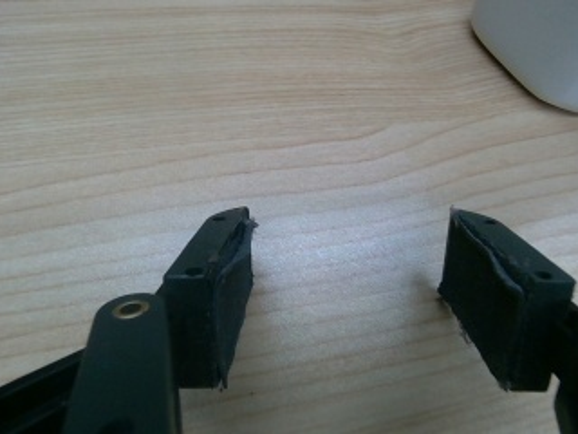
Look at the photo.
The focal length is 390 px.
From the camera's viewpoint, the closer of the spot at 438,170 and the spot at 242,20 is the spot at 438,170.
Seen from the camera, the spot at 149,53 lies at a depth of 15.5 centimeters.
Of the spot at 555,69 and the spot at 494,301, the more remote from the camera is the spot at 555,69.
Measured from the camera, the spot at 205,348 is 7.2 centimeters away.
